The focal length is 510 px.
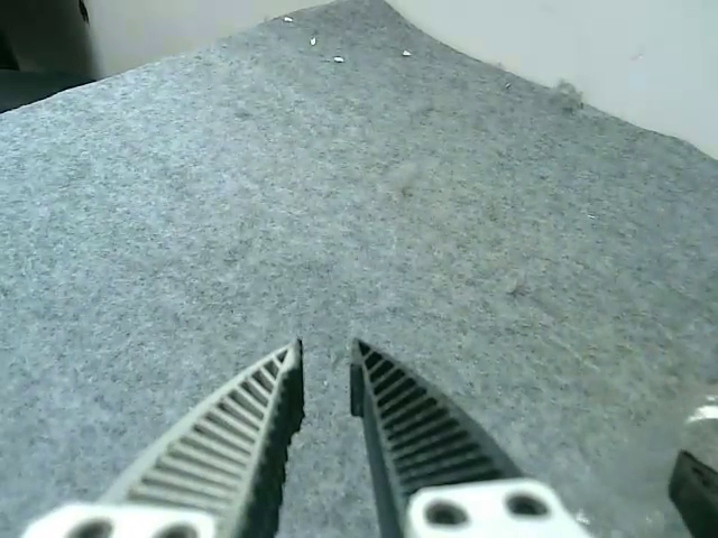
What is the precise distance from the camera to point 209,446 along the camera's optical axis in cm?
9.3

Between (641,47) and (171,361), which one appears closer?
(171,361)

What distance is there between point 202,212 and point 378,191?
10.2cm

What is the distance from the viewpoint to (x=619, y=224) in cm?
29.7

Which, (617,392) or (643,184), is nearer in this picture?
(617,392)

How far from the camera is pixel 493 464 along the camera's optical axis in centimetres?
8.6

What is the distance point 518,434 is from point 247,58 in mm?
323

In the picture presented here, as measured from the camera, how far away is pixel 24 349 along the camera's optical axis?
22.0 cm

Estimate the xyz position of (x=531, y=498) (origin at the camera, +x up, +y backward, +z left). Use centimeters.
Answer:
(-3.4, -7.7, -2.6)

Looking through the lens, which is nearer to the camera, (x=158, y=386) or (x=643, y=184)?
(x=158, y=386)

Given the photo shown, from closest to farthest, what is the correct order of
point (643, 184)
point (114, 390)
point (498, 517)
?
1. point (498, 517)
2. point (114, 390)
3. point (643, 184)

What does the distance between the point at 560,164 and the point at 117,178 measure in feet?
0.896

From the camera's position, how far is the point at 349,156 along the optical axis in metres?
0.321

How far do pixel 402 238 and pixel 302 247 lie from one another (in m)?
0.056

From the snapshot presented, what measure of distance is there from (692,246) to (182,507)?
308mm

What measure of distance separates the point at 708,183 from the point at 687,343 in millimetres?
137

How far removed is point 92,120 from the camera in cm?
32.1

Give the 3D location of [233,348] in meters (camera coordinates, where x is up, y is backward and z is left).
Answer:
(-0.035, -0.230, 0.056)

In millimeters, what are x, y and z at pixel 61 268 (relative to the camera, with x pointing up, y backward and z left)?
(2, -249, 145)

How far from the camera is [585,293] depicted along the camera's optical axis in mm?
264

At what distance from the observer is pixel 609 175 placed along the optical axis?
327 millimetres

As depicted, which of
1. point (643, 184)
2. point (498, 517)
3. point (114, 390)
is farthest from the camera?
point (643, 184)

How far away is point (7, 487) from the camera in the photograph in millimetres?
186
